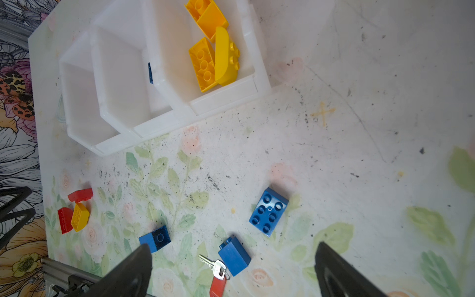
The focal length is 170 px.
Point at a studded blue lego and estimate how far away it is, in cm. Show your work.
Position in the image: (271, 206)
Edges: (258, 228), (278, 194)
Span in pixels = sqrt((278 - 258)^2 + (228 - 194)^2) = 39 px
Physical span: about 5.0 cm
Depth = focal length * physical span / span in pixels = 170 * 5.0 / 39 = 21.8 cm
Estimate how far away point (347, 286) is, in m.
0.07
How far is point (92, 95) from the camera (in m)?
0.34
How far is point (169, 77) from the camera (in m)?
0.20
